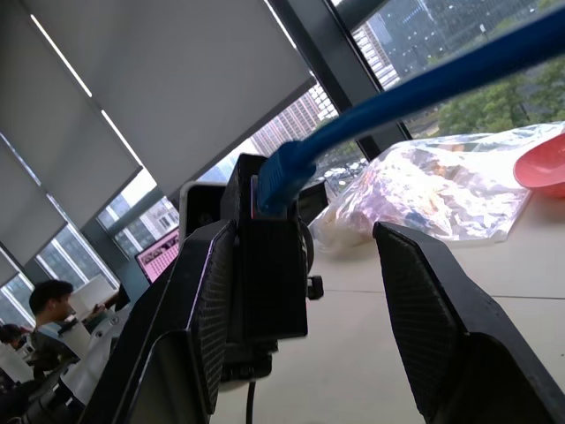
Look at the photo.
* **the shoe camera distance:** shoe not visible
